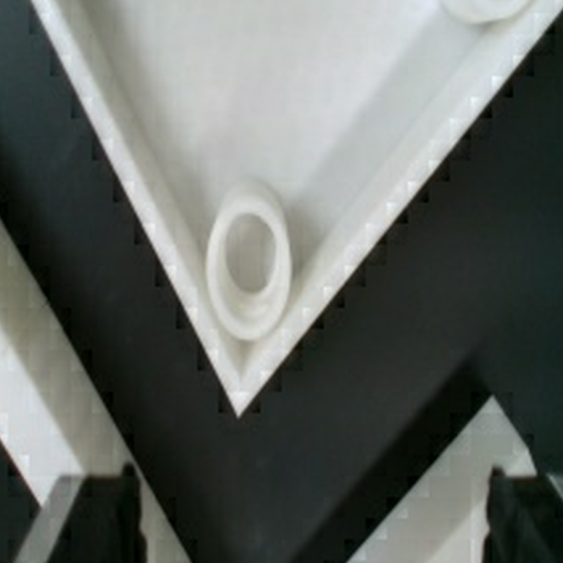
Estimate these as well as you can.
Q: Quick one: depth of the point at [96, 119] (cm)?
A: 14.5 centimeters.
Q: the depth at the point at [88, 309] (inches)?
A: 7.2 inches.
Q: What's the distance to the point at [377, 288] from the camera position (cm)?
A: 18.7 centimeters.
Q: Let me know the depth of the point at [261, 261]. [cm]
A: 18.1 centimeters.
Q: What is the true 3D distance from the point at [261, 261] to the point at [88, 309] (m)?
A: 0.077 meters.
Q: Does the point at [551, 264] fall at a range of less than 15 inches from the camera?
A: Yes.
